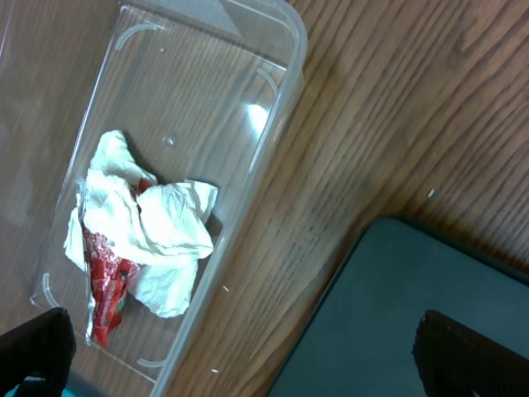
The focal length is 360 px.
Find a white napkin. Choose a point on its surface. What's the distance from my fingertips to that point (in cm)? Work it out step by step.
Where the fingertips would meet: pixel (241, 328), depth: about 9.5 cm
White napkin: pixel (159, 236), depth: about 26.0 cm
Forward = object depth - fingertip depth = 26.0 - 9.5 = 16.5 cm
Right of the fingertips: about -6.0 cm
Down from the fingertips: about -0.6 cm
Total distance = sqrt(forward^2 + right^2 + down^2) = sqrt(16.5^2 + (-6.0)^2 + (-0.6)^2) = 17.6 cm
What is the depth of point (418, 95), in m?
0.234
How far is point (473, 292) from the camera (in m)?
0.236
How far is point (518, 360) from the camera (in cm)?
6.6
